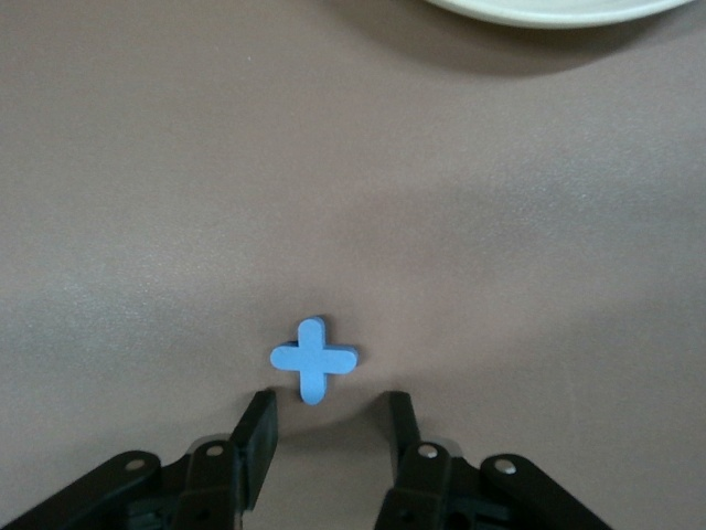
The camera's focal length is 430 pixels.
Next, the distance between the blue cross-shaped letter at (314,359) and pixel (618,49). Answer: ~152 millimetres
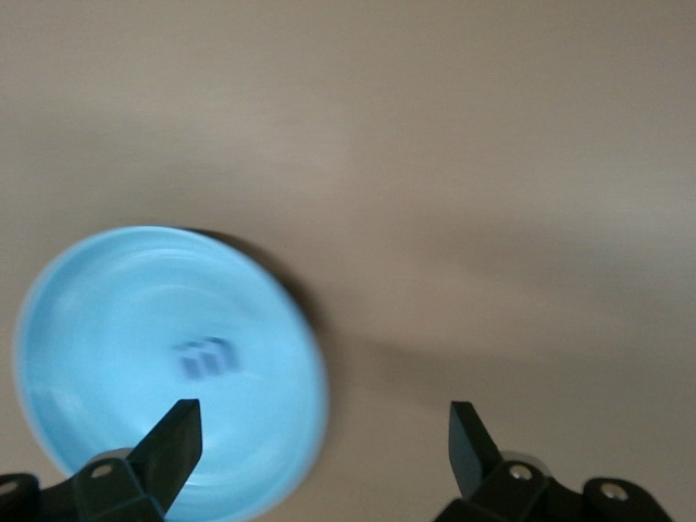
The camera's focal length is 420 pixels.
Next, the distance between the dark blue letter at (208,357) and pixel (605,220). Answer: ~253 millimetres
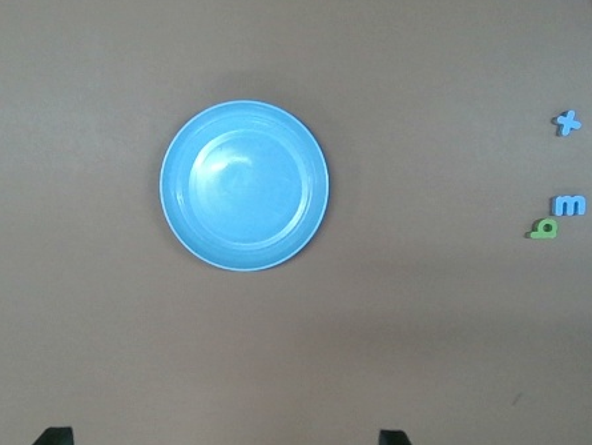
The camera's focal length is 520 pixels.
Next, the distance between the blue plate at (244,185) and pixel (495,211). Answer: ~313 millimetres
